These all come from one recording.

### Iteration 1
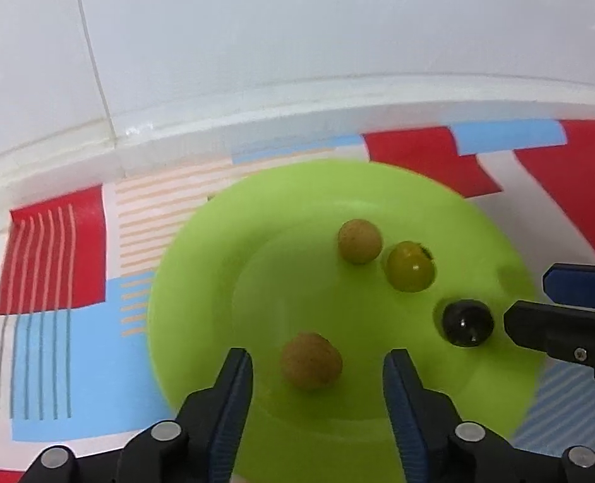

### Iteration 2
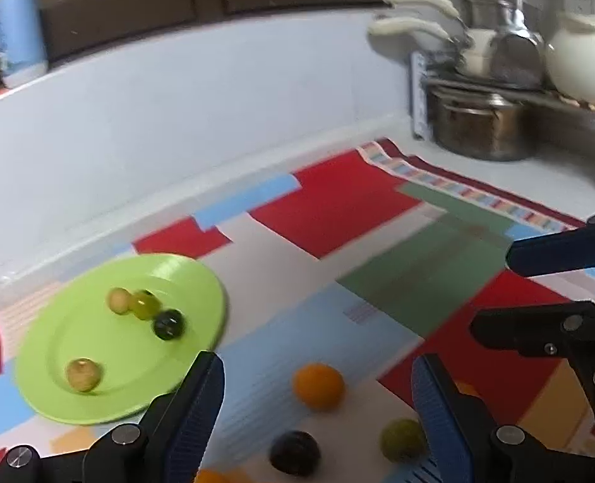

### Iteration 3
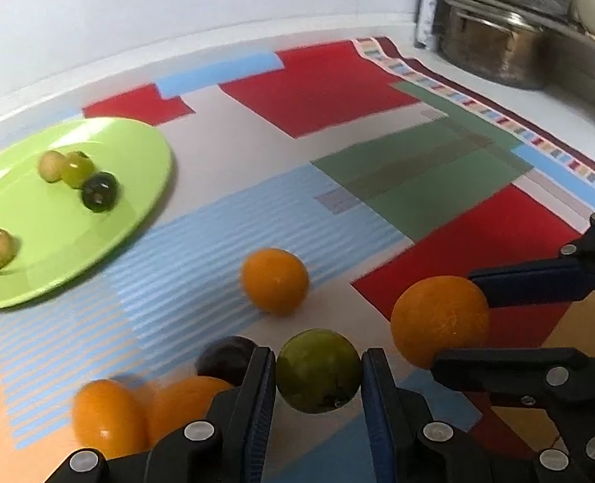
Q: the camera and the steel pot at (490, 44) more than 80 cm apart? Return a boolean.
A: false
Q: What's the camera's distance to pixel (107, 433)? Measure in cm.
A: 12.1 cm
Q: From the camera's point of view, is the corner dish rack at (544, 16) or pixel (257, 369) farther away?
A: the corner dish rack at (544, 16)
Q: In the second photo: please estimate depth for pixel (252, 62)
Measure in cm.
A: 47.6 cm
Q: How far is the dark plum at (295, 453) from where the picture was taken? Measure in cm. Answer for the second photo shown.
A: 19.6 cm
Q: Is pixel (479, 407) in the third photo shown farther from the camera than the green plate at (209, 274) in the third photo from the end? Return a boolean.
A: false
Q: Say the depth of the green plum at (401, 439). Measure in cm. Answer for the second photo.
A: 19.5 cm
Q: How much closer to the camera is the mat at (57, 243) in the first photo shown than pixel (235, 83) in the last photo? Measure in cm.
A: 17.1 cm
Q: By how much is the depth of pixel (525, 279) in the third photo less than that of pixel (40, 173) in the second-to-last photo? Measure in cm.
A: 23.4 cm
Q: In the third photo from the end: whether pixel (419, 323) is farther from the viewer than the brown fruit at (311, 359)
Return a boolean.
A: true
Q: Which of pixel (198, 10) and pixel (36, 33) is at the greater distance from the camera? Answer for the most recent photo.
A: pixel (198, 10)
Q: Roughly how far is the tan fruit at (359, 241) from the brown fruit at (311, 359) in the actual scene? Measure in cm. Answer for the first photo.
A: 8.1 cm
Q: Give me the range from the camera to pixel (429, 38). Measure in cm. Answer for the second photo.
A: 64.1 cm
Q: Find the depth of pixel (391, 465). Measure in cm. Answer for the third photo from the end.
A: 14.5 cm
